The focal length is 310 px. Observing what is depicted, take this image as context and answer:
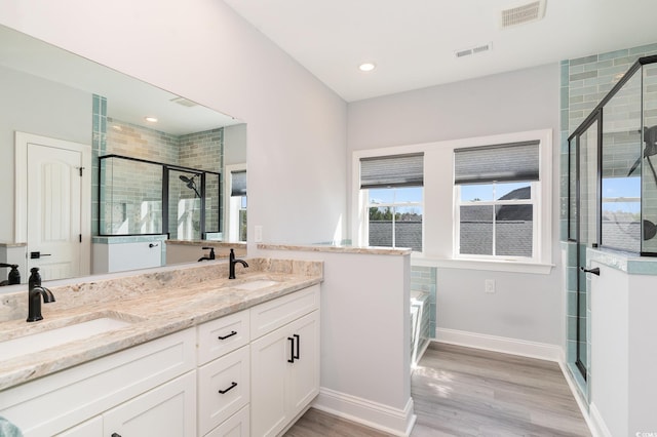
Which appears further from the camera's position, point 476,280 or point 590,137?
point 476,280

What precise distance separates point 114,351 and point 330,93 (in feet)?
10.9

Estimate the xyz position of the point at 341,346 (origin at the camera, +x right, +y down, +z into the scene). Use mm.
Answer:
(90, 898, 2201)

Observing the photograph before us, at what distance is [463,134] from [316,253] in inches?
88.9

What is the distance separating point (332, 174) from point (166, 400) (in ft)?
9.45

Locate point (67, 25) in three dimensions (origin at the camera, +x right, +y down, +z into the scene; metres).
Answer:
(-1.18, -0.87, 1.41)

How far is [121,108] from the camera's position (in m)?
1.67

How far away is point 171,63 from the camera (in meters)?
1.87

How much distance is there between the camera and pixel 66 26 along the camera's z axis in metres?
1.41

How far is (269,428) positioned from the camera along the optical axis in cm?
173

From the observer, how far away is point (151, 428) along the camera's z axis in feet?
3.74

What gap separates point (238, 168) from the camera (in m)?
2.38

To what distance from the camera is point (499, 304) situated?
3.24m

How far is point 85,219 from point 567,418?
3197 millimetres

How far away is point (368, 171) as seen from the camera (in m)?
4.00

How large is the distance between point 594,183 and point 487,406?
6.21 feet

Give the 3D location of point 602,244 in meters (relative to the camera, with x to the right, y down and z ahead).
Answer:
(1.85, 0.18, 2.12)

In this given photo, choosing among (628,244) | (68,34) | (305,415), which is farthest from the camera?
(305,415)

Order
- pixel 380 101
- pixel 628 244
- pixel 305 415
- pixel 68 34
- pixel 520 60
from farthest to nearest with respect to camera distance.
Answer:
pixel 380 101
pixel 520 60
pixel 305 415
pixel 628 244
pixel 68 34

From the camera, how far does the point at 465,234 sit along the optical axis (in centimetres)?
350

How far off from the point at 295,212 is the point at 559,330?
9.15 ft

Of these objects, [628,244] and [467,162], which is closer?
[628,244]

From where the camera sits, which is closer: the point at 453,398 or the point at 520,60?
the point at 453,398
